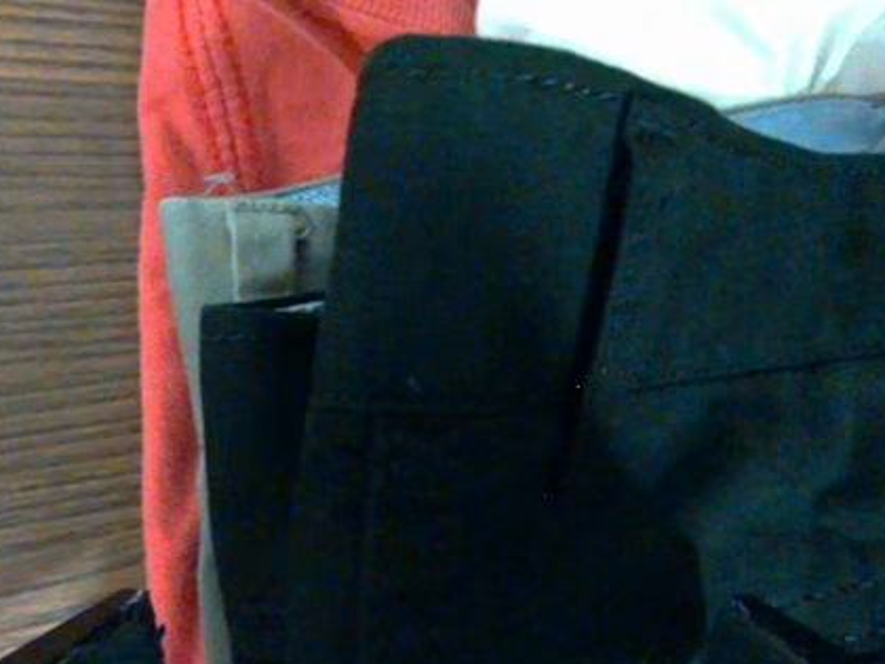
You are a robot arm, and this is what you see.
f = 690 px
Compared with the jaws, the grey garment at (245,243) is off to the left.
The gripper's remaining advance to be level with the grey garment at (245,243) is 0.028m.
